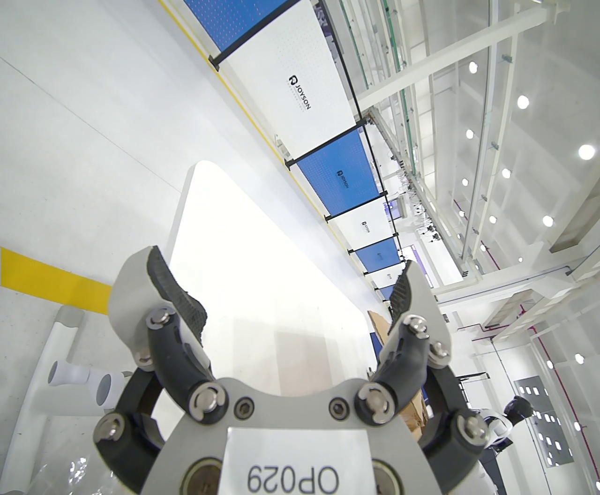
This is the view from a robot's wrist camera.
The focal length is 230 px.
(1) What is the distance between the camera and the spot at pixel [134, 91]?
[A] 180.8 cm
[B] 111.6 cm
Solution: [B]
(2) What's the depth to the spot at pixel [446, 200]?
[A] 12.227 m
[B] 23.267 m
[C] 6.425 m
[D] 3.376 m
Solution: [C]
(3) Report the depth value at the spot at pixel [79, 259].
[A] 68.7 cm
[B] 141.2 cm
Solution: [A]
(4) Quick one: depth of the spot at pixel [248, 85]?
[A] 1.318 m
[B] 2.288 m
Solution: [B]
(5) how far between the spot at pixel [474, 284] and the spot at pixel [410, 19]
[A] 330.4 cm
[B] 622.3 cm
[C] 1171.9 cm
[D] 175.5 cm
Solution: [B]
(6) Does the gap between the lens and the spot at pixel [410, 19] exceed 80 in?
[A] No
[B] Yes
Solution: [B]
